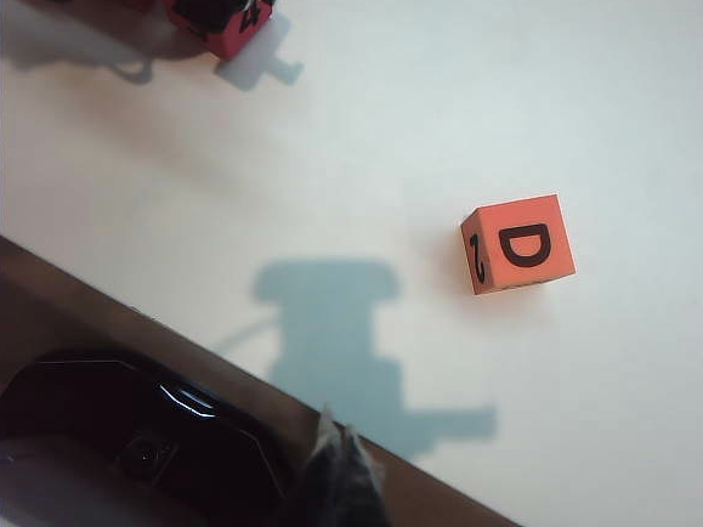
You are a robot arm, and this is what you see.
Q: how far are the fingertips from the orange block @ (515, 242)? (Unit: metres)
0.255 m

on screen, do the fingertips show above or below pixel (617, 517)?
above

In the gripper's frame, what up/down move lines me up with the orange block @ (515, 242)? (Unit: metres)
0.097 m down

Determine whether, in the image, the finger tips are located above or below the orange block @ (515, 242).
below

